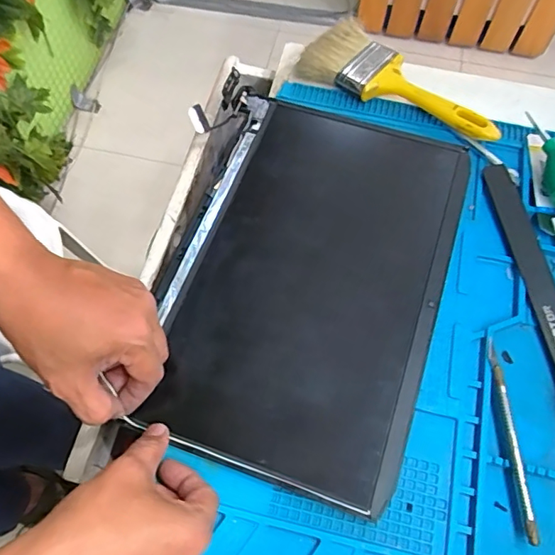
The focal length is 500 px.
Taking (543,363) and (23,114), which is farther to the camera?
(23,114)

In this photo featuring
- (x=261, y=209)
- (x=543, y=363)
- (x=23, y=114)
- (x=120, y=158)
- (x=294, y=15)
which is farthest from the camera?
(x=294, y=15)

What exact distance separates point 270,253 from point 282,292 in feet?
0.136

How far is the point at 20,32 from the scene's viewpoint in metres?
1.207

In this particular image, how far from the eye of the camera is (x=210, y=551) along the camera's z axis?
0.361 meters

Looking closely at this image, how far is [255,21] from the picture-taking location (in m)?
1.733

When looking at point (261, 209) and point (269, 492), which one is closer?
point (269, 492)

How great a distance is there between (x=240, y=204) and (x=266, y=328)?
130mm

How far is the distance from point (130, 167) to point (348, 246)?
1157 millimetres

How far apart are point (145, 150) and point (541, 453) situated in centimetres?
136.2

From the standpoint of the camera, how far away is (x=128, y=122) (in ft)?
5.107

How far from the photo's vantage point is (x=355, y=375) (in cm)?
41.2

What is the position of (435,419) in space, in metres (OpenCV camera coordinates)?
(0.126, 0.114, 0.402)

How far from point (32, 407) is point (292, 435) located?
0.518m

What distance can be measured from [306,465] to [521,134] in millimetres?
401

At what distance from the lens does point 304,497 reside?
38.0 centimetres

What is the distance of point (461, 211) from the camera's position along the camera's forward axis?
470mm

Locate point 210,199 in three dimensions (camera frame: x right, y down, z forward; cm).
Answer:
(-6.5, -7.6, 49.1)

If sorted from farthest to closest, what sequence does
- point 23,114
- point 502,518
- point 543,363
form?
point 23,114
point 543,363
point 502,518

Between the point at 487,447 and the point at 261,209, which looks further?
the point at 261,209

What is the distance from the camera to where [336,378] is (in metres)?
0.412

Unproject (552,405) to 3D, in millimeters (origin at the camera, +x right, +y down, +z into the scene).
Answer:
(224, 104, 410)

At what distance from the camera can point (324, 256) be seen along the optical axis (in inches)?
18.15
